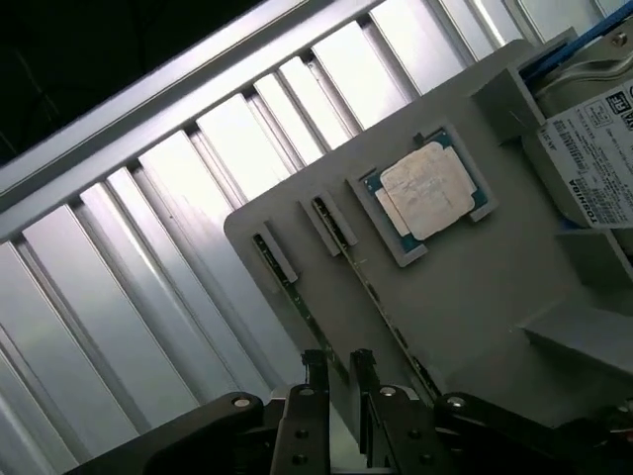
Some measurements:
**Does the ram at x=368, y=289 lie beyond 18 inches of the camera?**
no

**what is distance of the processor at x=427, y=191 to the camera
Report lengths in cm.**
Roughly 21 centimetres.

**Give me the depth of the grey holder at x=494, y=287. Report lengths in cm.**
I'd estimate 22 centimetres.

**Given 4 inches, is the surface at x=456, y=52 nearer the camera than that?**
no

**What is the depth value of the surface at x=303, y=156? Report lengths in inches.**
9 inches, roughly.

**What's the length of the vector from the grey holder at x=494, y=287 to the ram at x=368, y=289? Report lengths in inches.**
3 inches

